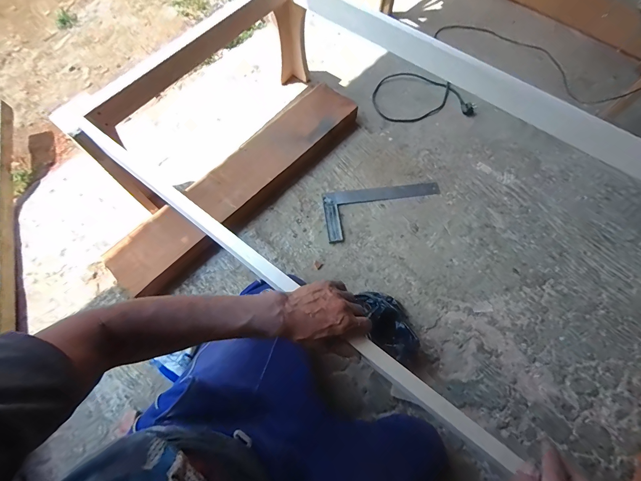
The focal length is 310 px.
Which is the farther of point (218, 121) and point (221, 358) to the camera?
point (218, 121)

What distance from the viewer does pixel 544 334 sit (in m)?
0.775

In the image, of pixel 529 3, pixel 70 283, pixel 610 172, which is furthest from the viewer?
pixel 529 3

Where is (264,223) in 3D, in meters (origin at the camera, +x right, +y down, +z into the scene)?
(-0.159, -0.047, 0.888)

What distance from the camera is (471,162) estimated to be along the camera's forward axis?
38.55 inches

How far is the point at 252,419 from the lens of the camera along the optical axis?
1.584ft

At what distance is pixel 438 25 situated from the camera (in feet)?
4.176

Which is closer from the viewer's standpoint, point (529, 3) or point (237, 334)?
point (237, 334)

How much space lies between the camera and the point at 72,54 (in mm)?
1296

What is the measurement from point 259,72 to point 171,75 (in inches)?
18.91

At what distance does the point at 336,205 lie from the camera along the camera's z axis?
35.90 inches

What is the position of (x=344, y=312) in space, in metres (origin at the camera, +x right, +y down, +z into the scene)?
(0.033, 0.098, 0.427)

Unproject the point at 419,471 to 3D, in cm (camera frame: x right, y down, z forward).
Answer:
(17.5, 40.7, 54.8)

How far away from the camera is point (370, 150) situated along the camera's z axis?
3.228 ft

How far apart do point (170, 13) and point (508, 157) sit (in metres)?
1.570

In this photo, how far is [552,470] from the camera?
1.129ft

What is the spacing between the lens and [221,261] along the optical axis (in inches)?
33.68

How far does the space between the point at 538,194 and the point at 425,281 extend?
459mm

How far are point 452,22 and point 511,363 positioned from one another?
4.310 ft

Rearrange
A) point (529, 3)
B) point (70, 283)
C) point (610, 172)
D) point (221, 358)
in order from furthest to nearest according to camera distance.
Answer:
point (529, 3) → point (610, 172) → point (70, 283) → point (221, 358)

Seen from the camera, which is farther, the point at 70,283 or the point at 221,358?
the point at 70,283

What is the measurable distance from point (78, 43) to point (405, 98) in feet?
4.542

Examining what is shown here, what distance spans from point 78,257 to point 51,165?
0.475 meters
